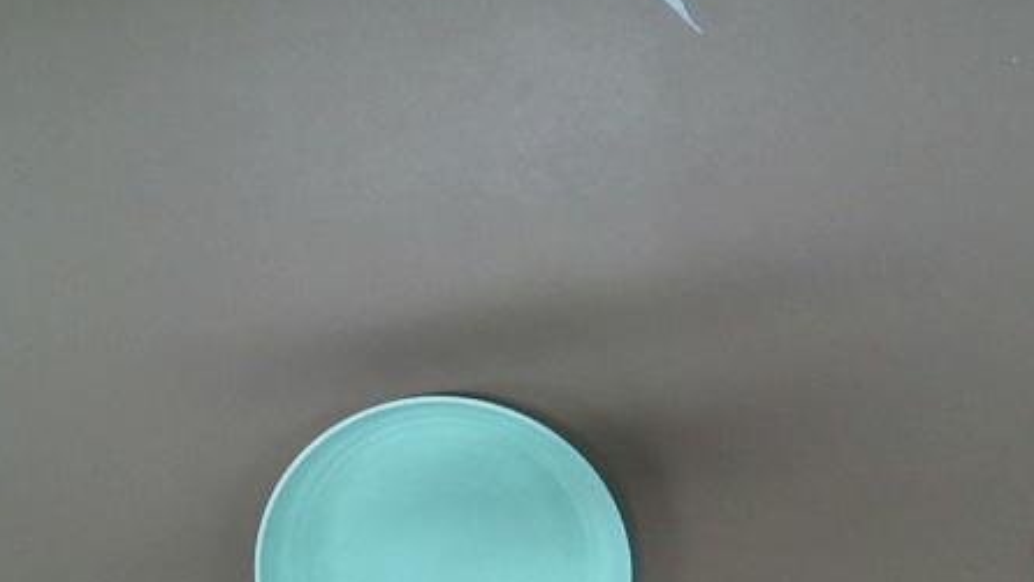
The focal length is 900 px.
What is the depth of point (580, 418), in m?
0.482
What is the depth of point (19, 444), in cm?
48.7
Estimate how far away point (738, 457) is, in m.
0.484
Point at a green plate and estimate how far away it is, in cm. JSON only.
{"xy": [443, 553], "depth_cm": 49.0}
